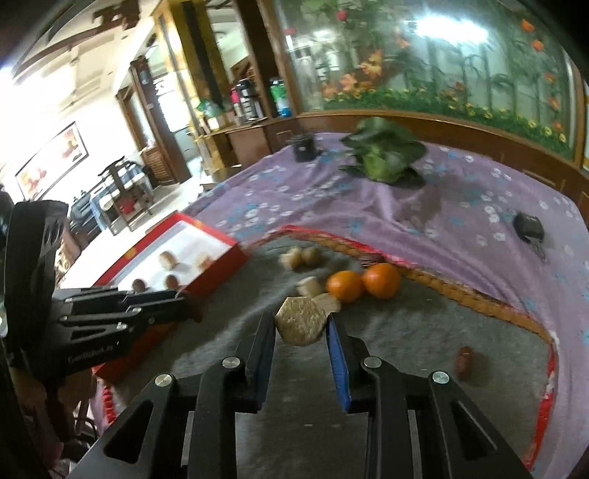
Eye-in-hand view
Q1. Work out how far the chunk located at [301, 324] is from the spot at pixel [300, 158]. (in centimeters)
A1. 49.9 centimeters

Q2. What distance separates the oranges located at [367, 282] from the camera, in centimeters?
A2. 19.8 centimeters

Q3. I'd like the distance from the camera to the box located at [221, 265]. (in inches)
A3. 10.4 inches

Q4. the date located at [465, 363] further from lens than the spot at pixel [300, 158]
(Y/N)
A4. N

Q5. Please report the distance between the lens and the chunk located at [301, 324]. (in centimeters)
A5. 11.0 centimeters

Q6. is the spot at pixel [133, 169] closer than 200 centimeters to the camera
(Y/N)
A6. N

